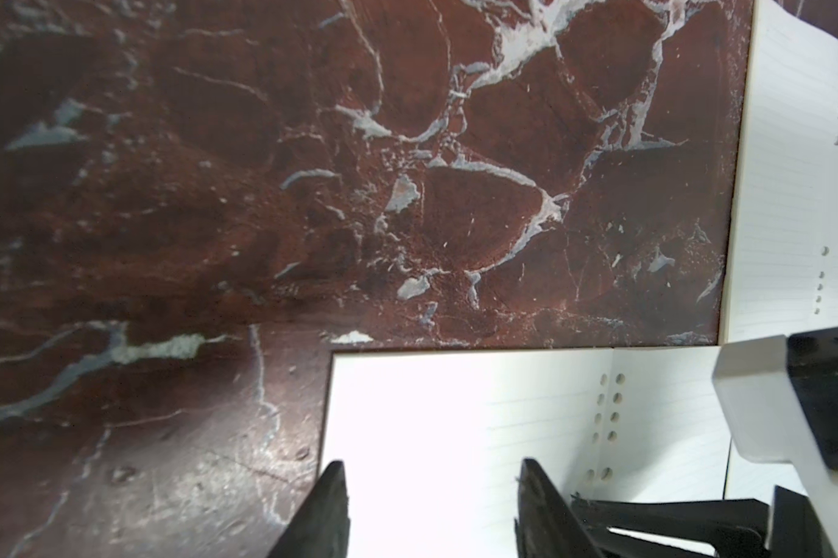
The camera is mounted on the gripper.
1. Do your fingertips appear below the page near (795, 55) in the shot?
yes
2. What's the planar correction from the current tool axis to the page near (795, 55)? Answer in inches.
right 10.2 inches and up 2.8 inches
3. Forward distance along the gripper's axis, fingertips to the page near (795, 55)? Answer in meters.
0.252 meters
